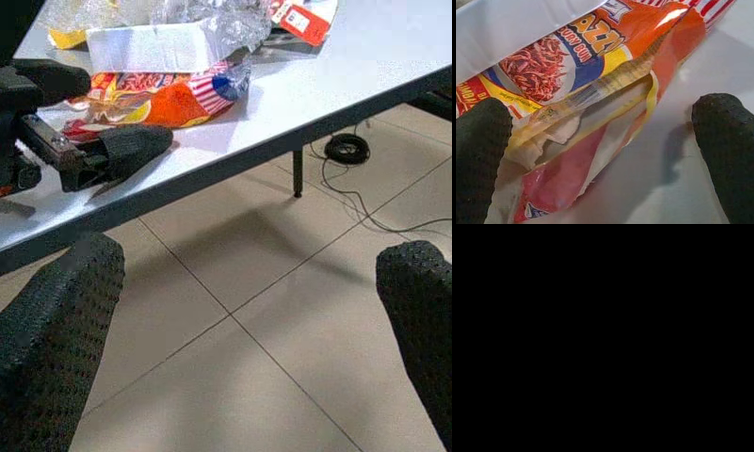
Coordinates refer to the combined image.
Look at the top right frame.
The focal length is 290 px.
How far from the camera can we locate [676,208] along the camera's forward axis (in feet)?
0.318

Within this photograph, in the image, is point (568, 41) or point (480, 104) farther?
point (568, 41)

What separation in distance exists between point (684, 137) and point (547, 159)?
0.051 metres

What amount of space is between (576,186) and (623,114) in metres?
0.030

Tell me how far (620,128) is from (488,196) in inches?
1.91

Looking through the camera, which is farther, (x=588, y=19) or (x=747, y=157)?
(x=588, y=19)

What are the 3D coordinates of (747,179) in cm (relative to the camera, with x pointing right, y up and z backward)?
(3.4, -1.6, -7.3)

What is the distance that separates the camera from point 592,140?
10.4cm

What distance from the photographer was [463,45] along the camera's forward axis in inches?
4.59

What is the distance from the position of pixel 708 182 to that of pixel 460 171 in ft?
0.249

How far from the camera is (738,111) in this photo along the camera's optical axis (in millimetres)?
82

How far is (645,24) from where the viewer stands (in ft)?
0.342

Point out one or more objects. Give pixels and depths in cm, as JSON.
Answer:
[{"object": "orange snack wrapper", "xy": [589, 89], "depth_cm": 10.4}, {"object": "white box", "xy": [508, 8], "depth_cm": 11.4}]

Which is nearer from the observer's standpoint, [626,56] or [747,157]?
[747,157]

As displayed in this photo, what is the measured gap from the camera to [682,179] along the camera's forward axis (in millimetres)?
102

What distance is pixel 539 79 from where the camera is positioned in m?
0.119

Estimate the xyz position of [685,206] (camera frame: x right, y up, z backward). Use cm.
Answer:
(2.5, -3.0, -9.6)

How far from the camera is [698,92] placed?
119 mm
